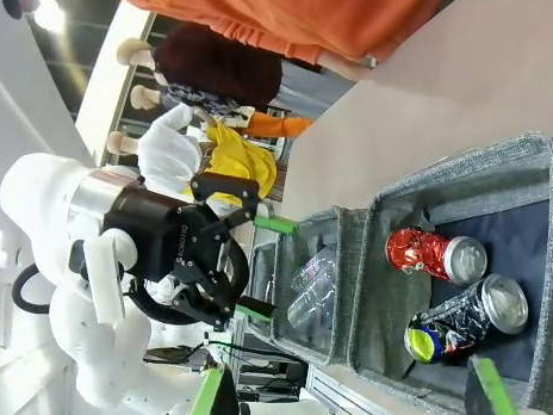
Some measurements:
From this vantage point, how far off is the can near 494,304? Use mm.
356 millimetres.
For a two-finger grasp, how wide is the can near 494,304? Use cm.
5.0 centimetres.
